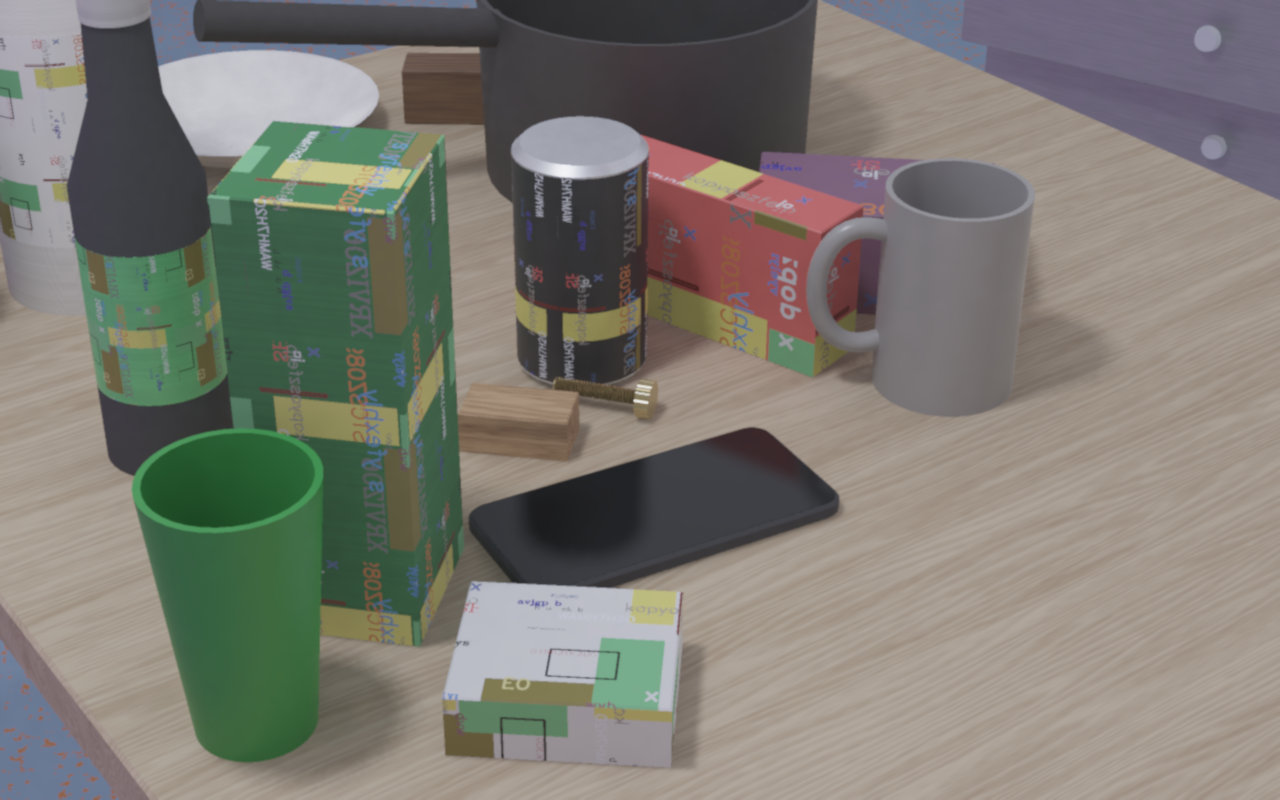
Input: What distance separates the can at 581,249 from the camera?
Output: 961 mm.
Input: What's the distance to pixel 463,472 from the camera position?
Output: 941 mm.
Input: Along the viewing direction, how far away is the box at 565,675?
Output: 768 mm.
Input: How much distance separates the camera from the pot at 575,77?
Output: 1111 mm.
